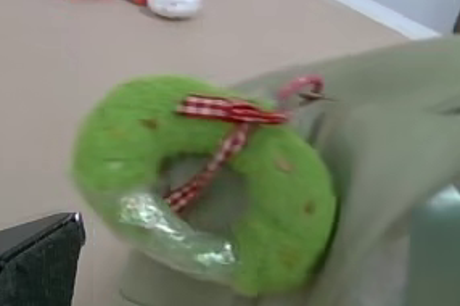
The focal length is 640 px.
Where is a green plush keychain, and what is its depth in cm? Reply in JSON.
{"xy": [156, 119], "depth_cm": 18.8}
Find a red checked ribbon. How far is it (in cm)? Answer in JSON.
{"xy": [200, 107], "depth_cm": 18.8}
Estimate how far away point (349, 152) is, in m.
0.19
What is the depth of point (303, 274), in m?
0.19
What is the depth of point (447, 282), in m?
0.22
